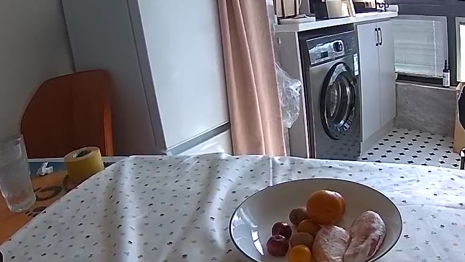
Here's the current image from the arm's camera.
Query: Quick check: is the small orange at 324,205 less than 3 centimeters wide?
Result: no
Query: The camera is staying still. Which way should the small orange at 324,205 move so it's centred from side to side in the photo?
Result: left
